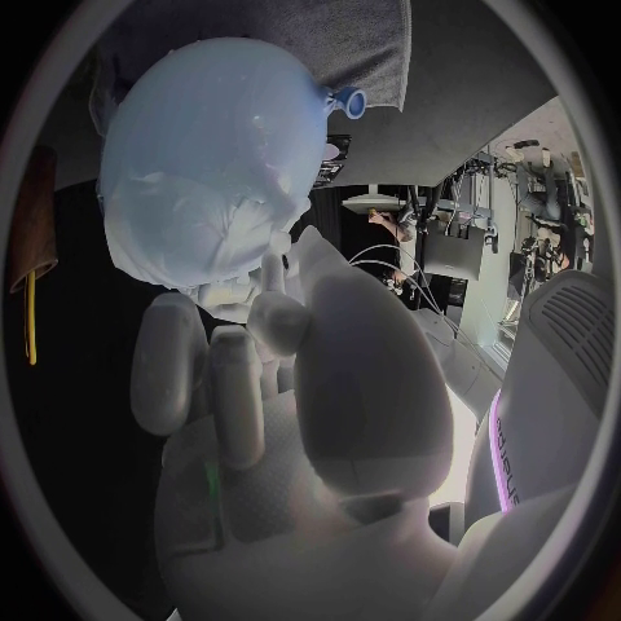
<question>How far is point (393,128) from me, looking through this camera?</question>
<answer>20.3 centimetres</answer>
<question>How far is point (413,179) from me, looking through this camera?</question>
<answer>42.4 centimetres</answer>
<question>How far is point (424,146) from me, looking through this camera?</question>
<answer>22.9 centimetres</answer>
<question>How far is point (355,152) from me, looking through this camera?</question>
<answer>30.9 centimetres</answer>
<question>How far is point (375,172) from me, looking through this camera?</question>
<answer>42.3 centimetres</answer>
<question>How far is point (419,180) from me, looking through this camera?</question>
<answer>42.2 centimetres</answer>
